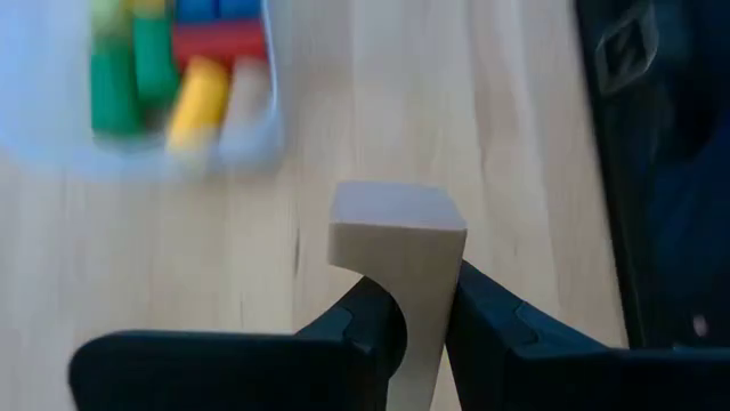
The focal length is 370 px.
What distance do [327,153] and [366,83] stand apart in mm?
65

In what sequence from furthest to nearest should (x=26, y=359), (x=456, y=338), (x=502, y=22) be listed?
1. (x=502, y=22)
2. (x=26, y=359)
3. (x=456, y=338)

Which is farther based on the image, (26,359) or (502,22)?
(502,22)

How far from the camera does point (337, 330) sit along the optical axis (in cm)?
6.1

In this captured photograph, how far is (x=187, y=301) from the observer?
0.25 metres

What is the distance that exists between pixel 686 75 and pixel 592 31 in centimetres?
7.9

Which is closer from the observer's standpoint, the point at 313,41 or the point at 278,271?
the point at 278,271

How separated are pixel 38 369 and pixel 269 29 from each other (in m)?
0.29

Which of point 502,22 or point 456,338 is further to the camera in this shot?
point 502,22

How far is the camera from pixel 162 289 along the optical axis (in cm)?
25.0

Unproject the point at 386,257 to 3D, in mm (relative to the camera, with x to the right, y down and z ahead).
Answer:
(4, 10, 80)

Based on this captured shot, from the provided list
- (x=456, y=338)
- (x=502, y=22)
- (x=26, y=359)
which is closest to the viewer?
(x=456, y=338)

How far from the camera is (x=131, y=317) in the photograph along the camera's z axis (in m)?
0.24

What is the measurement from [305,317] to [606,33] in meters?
0.32

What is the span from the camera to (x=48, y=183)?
259 millimetres

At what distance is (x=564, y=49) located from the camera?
1.007 ft

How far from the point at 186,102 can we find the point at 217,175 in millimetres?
53

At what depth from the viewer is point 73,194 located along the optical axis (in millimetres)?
258

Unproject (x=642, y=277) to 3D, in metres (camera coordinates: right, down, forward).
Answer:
(0.199, 0.050, 0.266)

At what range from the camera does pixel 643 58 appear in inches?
10.06

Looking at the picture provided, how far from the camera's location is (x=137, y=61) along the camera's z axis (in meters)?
0.25

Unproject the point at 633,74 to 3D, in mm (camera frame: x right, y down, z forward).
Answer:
(190, -96, 262)

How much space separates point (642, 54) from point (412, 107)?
16.4 cm
